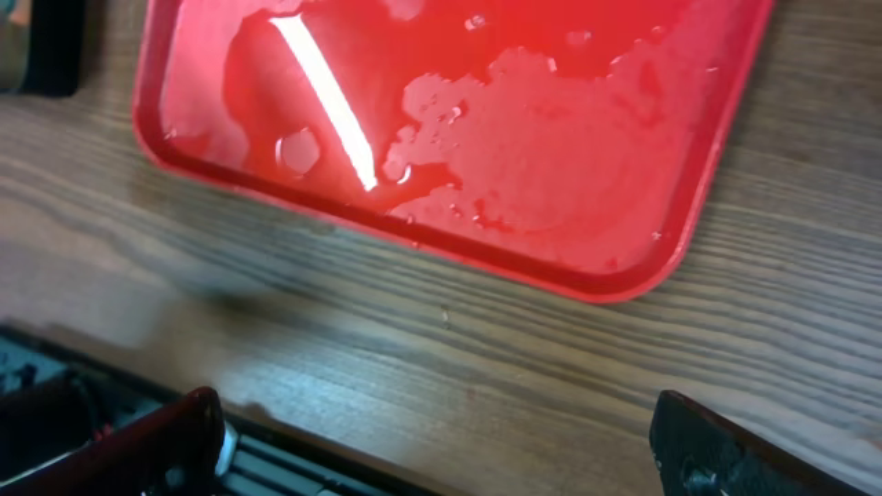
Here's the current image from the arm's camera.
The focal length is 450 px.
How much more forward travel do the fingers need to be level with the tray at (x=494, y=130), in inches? About 8.6in
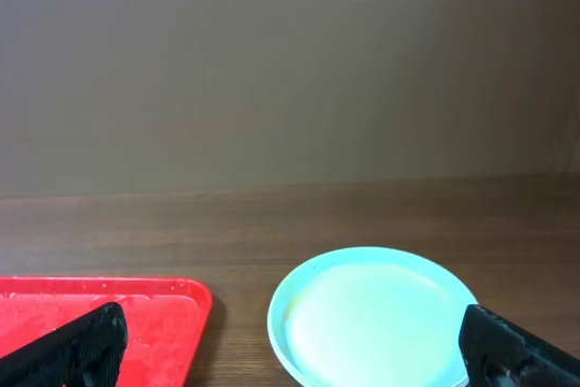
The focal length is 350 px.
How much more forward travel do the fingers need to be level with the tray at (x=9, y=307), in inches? About 8.2in
